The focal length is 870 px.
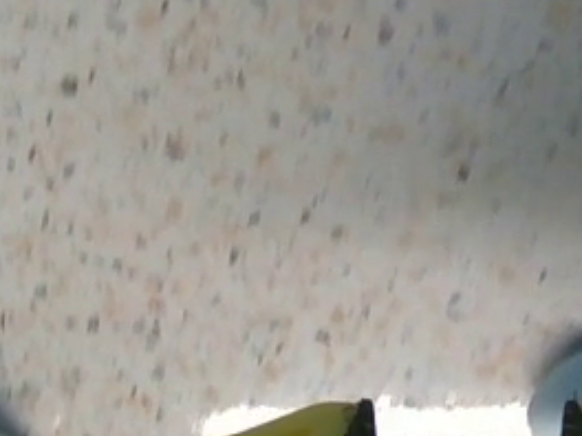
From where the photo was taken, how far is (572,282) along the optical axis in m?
0.142

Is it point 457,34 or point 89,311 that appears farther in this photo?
point 89,311

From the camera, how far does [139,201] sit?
170 millimetres

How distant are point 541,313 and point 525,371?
0.036 feet

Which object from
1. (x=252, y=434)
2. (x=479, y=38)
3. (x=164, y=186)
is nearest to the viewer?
(x=252, y=434)

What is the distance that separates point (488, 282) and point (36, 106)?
0.092m

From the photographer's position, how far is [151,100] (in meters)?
0.165

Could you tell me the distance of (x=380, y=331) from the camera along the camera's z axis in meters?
0.157

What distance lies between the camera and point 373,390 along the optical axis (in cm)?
16.0

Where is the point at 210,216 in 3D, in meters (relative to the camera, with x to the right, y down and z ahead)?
(-0.014, 0.000, 0.165)

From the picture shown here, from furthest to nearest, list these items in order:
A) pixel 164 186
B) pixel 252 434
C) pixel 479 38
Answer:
1. pixel 164 186
2. pixel 479 38
3. pixel 252 434

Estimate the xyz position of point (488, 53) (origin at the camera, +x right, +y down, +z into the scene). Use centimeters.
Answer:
(3.2, -2.7, 13.9)

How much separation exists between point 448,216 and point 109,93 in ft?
0.222

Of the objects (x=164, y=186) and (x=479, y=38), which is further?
(x=164, y=186)

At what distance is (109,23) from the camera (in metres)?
0.165

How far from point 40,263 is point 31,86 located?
0.113ft

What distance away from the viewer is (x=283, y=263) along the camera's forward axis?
0.162 meters

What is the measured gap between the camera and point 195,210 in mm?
166

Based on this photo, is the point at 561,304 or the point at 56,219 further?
the point at 56,219

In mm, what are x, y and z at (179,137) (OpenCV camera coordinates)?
(-20, -15, 164)

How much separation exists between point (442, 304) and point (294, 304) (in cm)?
2.8

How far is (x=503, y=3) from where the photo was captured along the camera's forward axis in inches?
5.36
